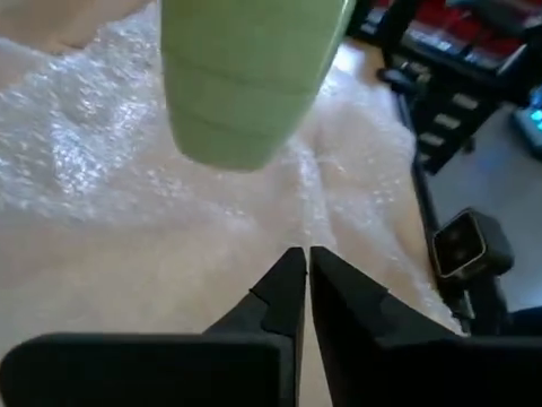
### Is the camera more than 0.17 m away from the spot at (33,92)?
yes

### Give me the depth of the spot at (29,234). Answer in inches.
The camera is 8.0 in from the spot at (29,234).

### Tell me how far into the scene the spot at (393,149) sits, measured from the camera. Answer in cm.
The depth is 40.4 cm.

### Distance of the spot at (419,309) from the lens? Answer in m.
It's roughly 0.261 m from the lens.

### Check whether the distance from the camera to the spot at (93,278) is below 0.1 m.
no

